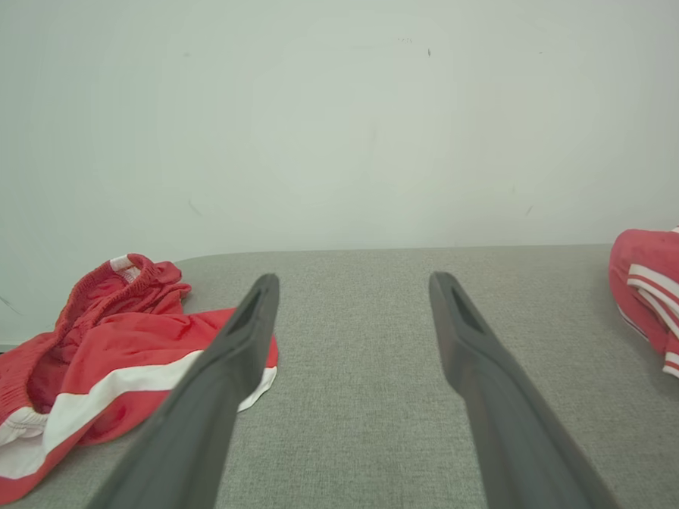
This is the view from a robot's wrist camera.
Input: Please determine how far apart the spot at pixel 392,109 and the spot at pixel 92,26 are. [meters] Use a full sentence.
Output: The estimated distance from the spot at pixel 92,26 to the spot at pixel 392,109 is 0.471 m.
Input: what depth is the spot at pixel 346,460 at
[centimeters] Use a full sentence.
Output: From the viewpoint of this photo, the spot at pixel 346,460 is 21.4 cm away.
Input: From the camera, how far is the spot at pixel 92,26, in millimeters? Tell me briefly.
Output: The spot at pixel 92,26 sits 560 mm from the camera.
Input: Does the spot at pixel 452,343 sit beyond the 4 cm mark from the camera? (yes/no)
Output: yes
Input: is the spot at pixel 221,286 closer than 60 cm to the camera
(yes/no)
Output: yes
